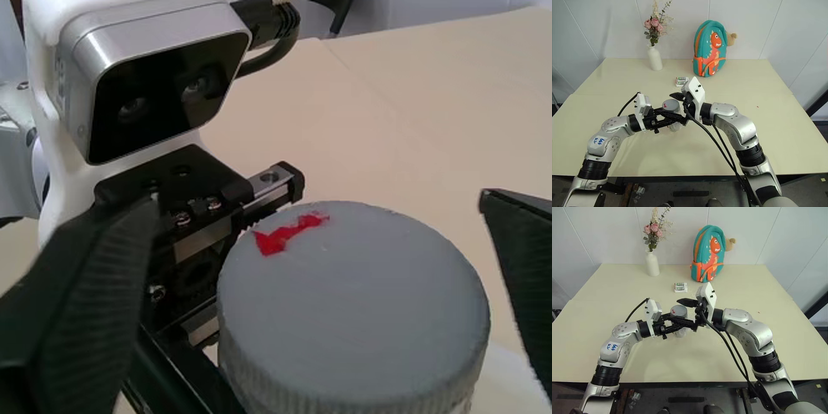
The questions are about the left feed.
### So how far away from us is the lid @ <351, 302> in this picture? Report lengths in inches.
roughly 3.2 inches

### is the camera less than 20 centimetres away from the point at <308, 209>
yes

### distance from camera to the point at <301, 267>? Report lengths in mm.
roughly 88 millimetres

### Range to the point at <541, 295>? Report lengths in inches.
roughly 3.1 inches

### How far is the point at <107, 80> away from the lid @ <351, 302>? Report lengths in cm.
roughly 6.4 centimetres

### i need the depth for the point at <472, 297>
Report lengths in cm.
roughly 8.3 centimetres

